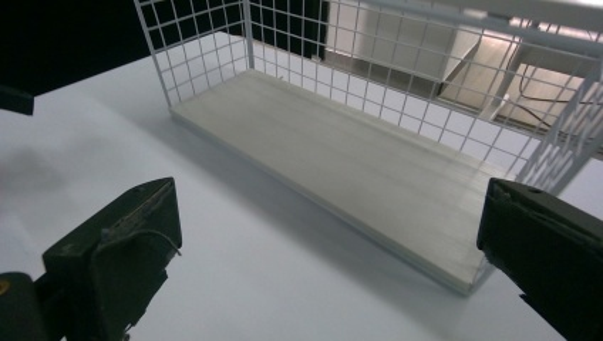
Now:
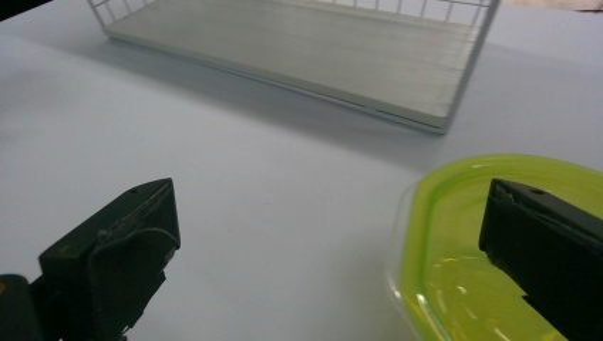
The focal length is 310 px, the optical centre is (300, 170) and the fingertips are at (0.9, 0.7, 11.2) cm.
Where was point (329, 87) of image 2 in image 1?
[362, 222]
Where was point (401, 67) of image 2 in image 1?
[435, 211]
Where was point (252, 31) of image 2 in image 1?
[300, 139]
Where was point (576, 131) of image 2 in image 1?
out of view
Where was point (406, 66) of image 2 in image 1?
[439, 210]
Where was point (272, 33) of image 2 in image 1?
[318, 145]
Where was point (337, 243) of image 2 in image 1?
out of view
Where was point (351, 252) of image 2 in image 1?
out of view
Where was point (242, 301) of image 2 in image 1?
out of view
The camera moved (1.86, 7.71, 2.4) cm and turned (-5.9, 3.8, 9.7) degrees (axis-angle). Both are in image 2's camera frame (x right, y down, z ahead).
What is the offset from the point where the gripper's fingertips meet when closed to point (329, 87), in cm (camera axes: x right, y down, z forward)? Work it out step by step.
In image 1: (362, 222)
Lens distortion: small
With the camera's turn undone = (362, 222) rotated by (5.9, -3.8, -9.7) degrees = (345, 180)
Shift in y = 180 - 87 = 93 px
Pixels from centre = 180 - 170 = 10 px
Depth = (focal length × move down - pixels from centre × move ahead) / shift = (310 × 7.71 - 10 × 2.4) / 93 = (2390.1 - 24) / 93 = 2366.1 / 93 = 25.4 cm
Right of the camera = (x - centre x) × depth / focal length = (329 - 300) × 25.4 / 310 = 2.4 cm
Down from the camera = (y - centre y) × depth / focal length = (87 - 170) × 25.4 / 310 = -6.8 cm
From the fingertips = (right, down, depth) - fingertips = (2.4, -6.8, 25.4) - (0.9, 0.7, 11.2) = (1.5, -7.5, 14.2) cm
Is that point where the fingertips would close? no
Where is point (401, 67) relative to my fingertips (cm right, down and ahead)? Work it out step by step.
In image 1: (435, 211)
Lens distortion: small
With the camera's turn undone = (435, 211) rotated by (5.9, -3.8, -9.7) degrees = (413, 157)
Shift in y = 157 - 67 = 90 px
Pixels from centre = 157 - 170 = -13 px
Depth = (focal length × move down - pixels from centre × move ahead) / shift = (310 × 7.71 - (-13) × 2.4) / 90 = (2390.1 - (-31.2)) / 90 = 2421.3 / 90 = 26.9 cm
Right of the camera = (x - centre x) × depth / focal length = (401 - 300) × 26.9 / 310 = 8.8 cm
Down from the camera = (y - centre y) × depth / focal length = (67 - 170) × 26.9 / 310 = -8.9 cm
From the fingertips = (right, down, depth) - fingertips = (8.8, -8.9, 26.9) - (0.9, 0.7, 11.2) = (7.9, -9.6, 15.7) cm
Is that point where the fingertips would close? no
